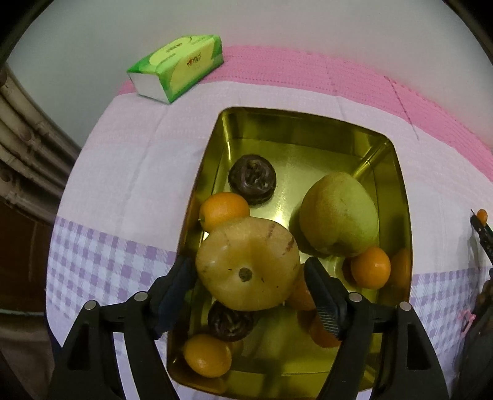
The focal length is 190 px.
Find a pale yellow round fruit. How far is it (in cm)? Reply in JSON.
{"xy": [247, 263], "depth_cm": 10.5}
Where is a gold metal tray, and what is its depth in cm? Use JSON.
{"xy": [279, 363], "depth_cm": 12.7}
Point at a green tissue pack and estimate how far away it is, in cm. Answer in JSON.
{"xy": [163, 75], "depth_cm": 18.6}
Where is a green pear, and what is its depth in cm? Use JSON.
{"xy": [338, 213], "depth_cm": 10.8}
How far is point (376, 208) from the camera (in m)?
0.17
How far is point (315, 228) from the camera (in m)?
0.12
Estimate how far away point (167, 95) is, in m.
0.22
